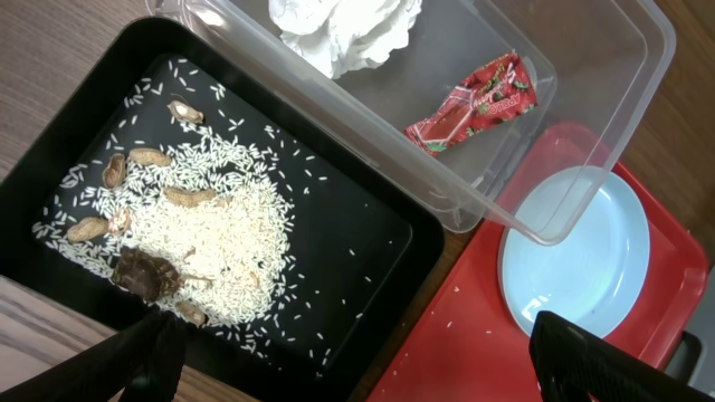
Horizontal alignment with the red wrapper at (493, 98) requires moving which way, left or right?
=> right
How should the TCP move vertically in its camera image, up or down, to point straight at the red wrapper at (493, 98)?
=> up
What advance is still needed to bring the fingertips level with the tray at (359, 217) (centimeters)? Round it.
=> 20
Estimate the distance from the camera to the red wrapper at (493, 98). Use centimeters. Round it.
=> 32
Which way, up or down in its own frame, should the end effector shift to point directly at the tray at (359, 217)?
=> down
